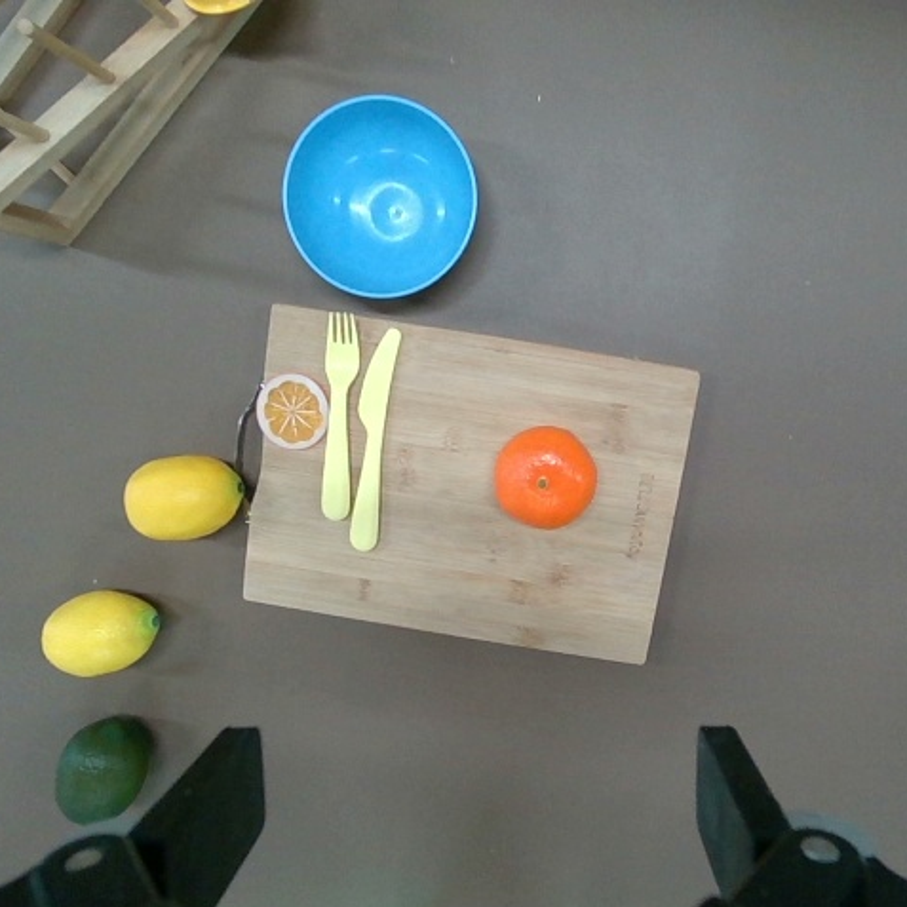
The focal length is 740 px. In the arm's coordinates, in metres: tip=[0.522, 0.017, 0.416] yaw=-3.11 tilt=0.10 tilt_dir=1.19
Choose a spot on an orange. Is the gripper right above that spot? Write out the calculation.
Orange: pixel (546, 476)
Where the gripper would land: (535, 461)
Error right in the image ≈ 0.008 m
Error up in the image ≈ -0.009 m
Image right, in the arm's axes = (cos(yaw), sin(yaw)) = (cos(-3.11), sin(-3.11)) = (-1.000, -0.032)
Image up, in the arm's axes = (-sin(yaw), cos(yaw)) = (0.032, -1.000)
Move = error right · image right + error up · image up = 0.008 · (-1.000, -0.032) + (-0.009) · (0.032, -1.000) = (-0.008, 0.009) m
Goal = tip + move = (0.522, 0.017) + (-0.008, 0.009) = (0.514, 0.026) m
Length of the move = √((-0.008)² + 0.009²) = 0.012 m
Lined up (within 0.02 m)? 0.012 < 0.02, so yes
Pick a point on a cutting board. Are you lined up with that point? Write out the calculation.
Cutting board: pixel (457, 569)
Where the gripper would land: (535, 461)
Error right in the image ≈ -0.065 m
Error up in the image ≈ -0.095 m
Image right, in the arm's axes = (cos(yaw), sin(yaw)) = (cos(-3.11), sin(-3.11)) = (-1.000, -0.032)
Image up, in the arm's axes = (-sin(yaw), cos(yaw)) = (0.032, -1.000)
Move = error right · image right + error up · image up = -0.065 · (-1.000, -0.032) + (-0.095) · (0.032, -1.000) = (0.062, 0.097) m
Goal = tip + move = (0.522, 0.017) + (0.062, 0.097) = (0.584, 0.114) m
Length of the move = √(0.062² + 0.097²) = 0.115 m
Lined up (within 0.02 m)? 0.115 ≥ 0.02, so no
